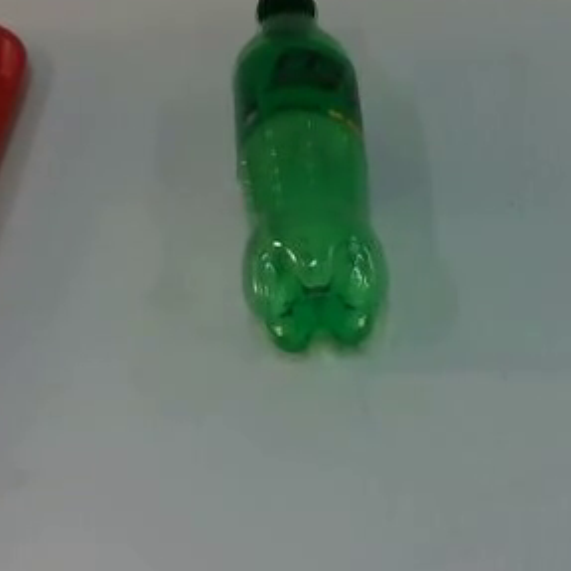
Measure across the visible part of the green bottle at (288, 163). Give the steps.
Real size ≈ 5.7 cm
Edges: (239, 169), (365, 156)
Size in the image = √((365 - 239)² + (169 - 156)²) = 127 px
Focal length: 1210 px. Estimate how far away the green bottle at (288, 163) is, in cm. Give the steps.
Distance from the camera = focal length × real size / size in the image = 1210 × 5.7 / 127 = 54.3 cm
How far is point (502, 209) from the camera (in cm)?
58.0
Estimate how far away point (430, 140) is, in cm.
61.7
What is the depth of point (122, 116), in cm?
63.9
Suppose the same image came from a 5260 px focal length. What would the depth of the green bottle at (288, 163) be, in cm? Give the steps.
Distance from the camera = focal length × real size / size in the image = 5260 × 5.7 / 127 = 236.1 cm
